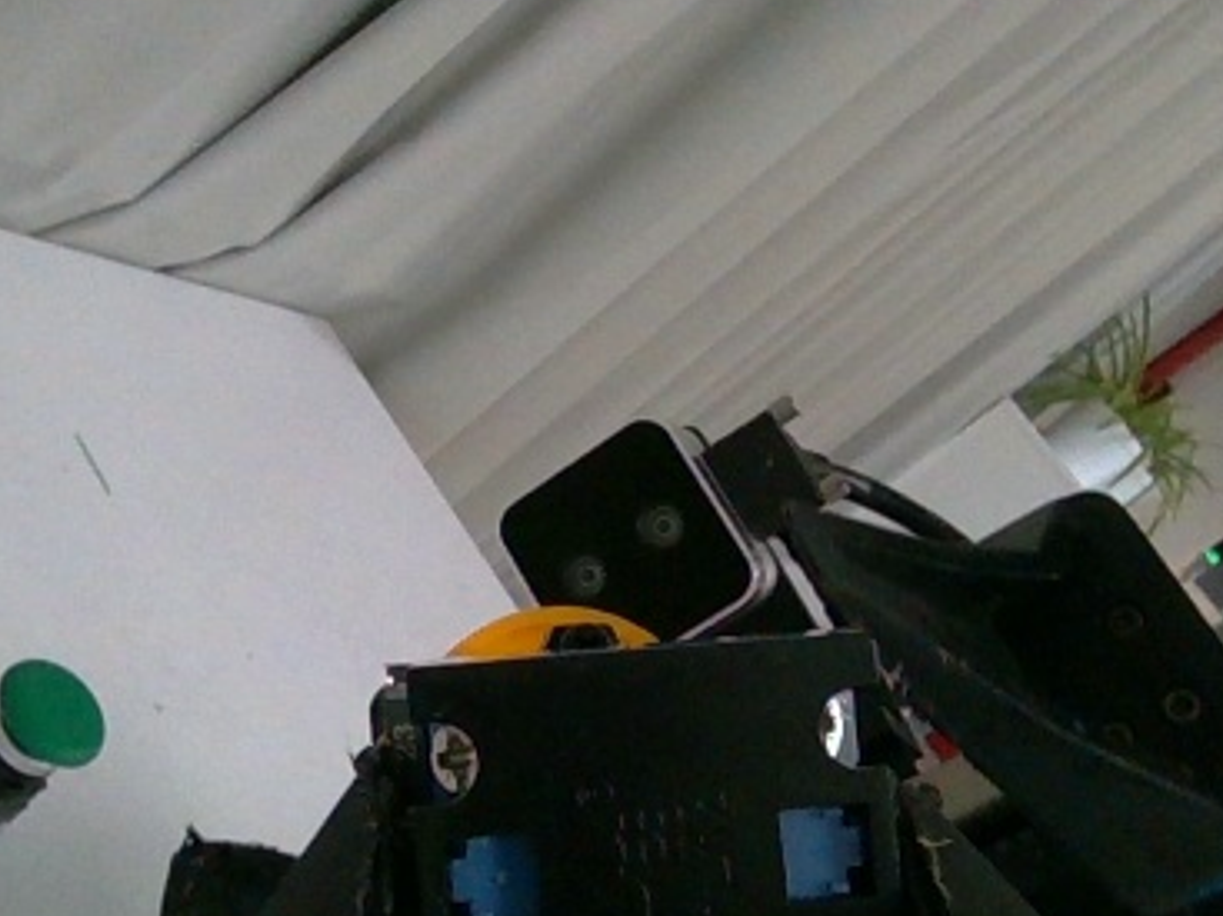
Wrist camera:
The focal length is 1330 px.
Judging by the image, how wide do you think the green button at <51, 714> is? -> 1.5 in.
How far off is the green button at <51, 714> from whoever took this picture? -> 16.1 in.
